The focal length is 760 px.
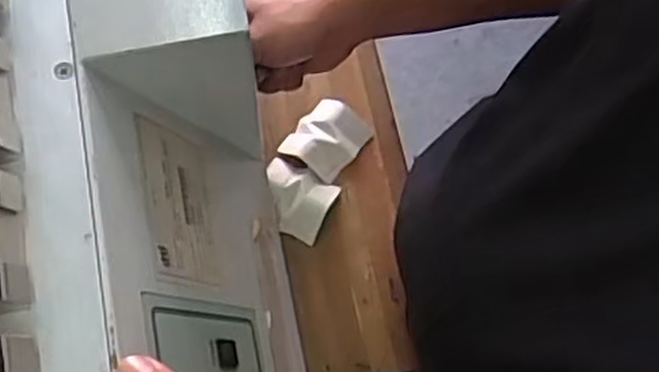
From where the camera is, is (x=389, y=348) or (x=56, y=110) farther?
(x=389, y=348)

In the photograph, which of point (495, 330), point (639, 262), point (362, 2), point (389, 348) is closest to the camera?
point (639, 262)

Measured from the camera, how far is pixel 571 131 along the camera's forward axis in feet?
1.05

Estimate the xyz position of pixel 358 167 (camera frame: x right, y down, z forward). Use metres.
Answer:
(0.024, -0.015, 0.641)

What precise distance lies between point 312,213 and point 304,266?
0.04 metres

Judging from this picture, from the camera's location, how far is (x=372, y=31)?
0.56 metres

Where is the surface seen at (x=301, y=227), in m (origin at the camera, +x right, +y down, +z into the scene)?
(-0.023, 0.033, 0.618)

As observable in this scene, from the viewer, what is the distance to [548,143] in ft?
1.11

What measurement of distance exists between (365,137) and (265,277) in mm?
184

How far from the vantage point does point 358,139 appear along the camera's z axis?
64.6 centimetres

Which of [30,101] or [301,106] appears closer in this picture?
[30,101]

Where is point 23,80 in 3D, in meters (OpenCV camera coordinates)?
(-0.155, -0.053, 0.379)

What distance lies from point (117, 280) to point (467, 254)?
17.4 cm

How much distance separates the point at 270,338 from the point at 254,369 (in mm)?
44

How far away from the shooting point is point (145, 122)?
42.5cm

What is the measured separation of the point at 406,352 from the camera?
23.51 inches

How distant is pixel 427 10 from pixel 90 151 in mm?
276

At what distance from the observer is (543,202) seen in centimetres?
33.5

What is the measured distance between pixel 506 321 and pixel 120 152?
0.685 feet

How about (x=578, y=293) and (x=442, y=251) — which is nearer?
(x=578, y=293)

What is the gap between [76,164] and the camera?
36.6 centimetres

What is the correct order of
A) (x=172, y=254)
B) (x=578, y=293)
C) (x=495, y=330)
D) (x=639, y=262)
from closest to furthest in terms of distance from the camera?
(x=639, y=262) < (x=578, y=293) < (x=495, y=330) < (x=172, y=254)

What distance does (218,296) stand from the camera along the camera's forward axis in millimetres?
447
